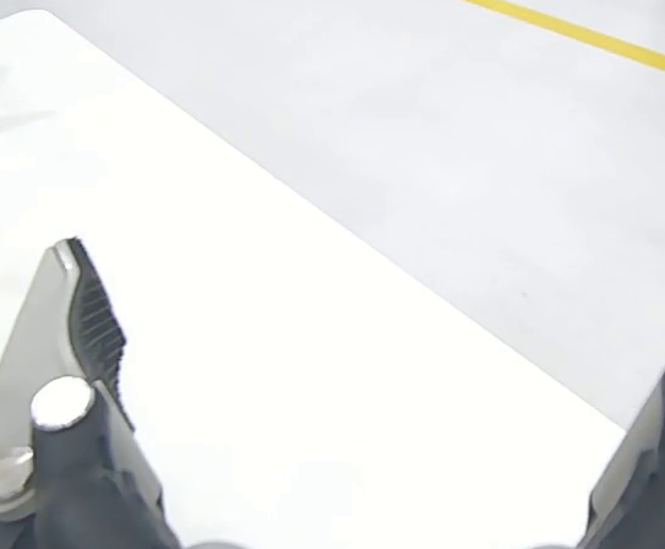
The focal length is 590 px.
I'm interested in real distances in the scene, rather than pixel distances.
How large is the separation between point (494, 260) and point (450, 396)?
0.901 metres

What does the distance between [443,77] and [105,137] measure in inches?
51.35

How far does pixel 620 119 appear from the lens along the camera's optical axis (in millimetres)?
1454

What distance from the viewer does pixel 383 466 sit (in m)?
0.321

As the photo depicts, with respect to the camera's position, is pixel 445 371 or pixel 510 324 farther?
pixel 510 324

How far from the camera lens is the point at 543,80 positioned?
5.222ft

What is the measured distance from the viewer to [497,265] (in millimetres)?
1185

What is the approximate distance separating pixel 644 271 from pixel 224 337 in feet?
3.364

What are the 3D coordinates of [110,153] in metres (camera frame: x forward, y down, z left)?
(0.514, -0.106, 0.190)

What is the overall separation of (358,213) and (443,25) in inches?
36.23

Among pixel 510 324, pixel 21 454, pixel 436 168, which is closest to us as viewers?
pixel 21 454

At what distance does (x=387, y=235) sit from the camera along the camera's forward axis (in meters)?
1.270

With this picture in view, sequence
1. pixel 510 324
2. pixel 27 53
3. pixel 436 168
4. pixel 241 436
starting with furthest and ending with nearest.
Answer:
pixel 436 168
pixel 510 324
pixel 27 53
pixel 241 436

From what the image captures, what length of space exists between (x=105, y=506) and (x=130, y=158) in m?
0.476

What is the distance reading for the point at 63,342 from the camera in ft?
0.323

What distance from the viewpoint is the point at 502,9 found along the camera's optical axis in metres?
1.886

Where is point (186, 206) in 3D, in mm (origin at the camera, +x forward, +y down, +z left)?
(465, -55, 113)

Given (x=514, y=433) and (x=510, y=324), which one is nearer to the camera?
(x=514, y=433)

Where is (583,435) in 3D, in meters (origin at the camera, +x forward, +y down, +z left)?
(0.313, 0.088, -0.136)

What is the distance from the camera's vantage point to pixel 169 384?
0.371 metres

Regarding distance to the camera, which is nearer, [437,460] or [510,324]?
[437,460]

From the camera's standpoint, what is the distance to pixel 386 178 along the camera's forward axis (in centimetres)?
138.5

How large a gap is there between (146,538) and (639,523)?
57 mm
